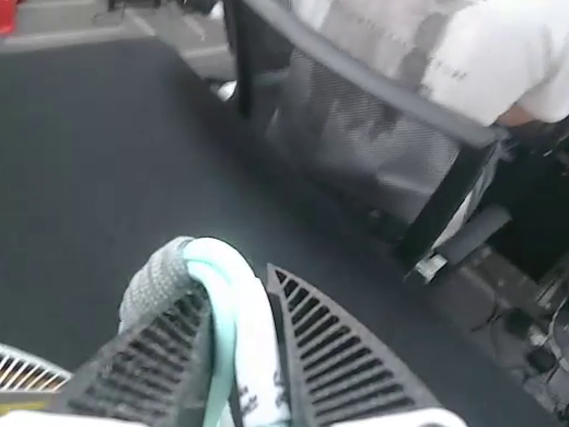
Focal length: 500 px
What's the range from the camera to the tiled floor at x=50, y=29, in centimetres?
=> 173.3 cm
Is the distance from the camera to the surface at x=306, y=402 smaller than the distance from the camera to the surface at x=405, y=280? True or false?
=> True
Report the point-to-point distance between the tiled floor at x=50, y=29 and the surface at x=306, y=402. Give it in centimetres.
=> 196.6 cm
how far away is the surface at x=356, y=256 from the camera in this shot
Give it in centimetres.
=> 55.4 cm
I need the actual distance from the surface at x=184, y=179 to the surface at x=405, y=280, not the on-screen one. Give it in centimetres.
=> 27.1 cm
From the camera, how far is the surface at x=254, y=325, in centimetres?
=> 10.6 cm
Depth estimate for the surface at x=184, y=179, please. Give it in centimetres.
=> 56.1 cm
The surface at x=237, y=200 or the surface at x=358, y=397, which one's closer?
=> The surface at x=358, y=397
